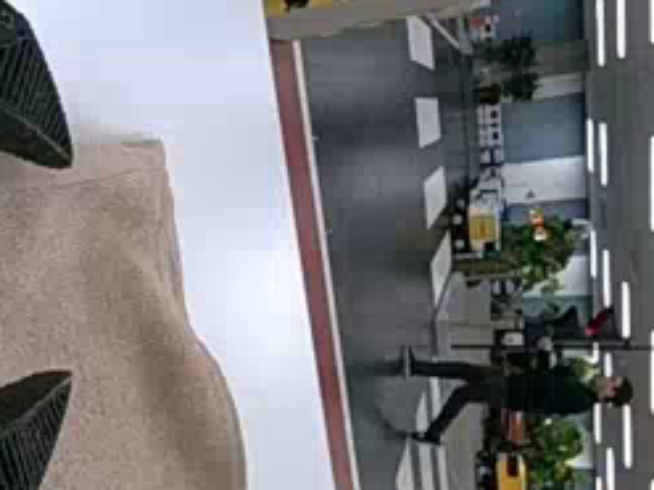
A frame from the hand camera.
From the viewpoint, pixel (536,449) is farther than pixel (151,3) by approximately 969 cm.
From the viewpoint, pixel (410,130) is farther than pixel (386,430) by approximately 172 cm.
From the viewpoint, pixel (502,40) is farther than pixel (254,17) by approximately 1298 cm.
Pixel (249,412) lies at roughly 41 cm from the camera.
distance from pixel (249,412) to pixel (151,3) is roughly 28 cm
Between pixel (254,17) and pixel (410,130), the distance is 565 cm.
